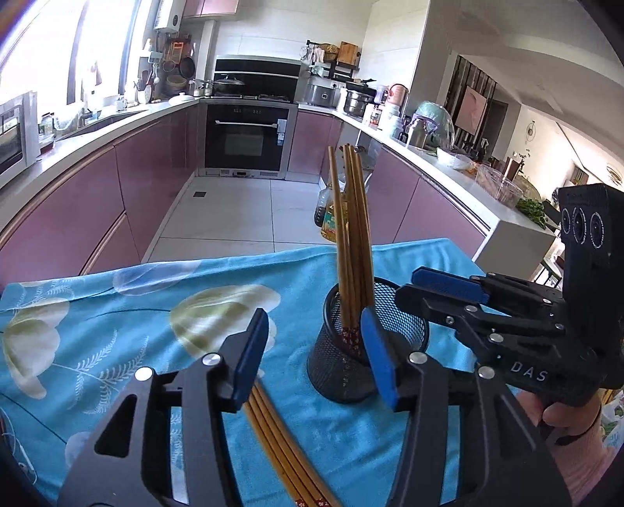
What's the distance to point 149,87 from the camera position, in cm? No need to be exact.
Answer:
Maybe 132 cm.
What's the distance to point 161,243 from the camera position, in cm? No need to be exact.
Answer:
Maybe 132 cm.
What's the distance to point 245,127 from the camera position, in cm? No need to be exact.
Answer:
Maybe 194 cm.
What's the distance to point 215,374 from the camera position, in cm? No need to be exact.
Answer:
Maybe 7 cm.
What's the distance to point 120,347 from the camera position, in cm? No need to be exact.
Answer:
Maybe 18 cm.
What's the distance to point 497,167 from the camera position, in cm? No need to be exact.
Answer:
Maybe 199 cm.
